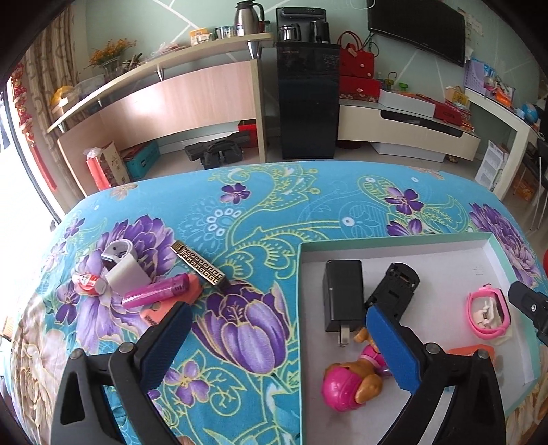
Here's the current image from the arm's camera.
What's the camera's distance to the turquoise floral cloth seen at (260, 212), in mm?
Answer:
~262 mm
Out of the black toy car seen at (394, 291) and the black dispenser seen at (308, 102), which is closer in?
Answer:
the black toy car
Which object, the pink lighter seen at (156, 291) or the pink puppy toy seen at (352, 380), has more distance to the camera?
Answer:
the pink lighter
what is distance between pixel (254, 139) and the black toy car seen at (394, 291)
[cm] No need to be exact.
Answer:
~132 cm
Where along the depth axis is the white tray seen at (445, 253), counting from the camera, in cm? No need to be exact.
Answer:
~20 cm
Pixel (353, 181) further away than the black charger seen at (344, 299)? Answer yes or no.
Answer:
yes
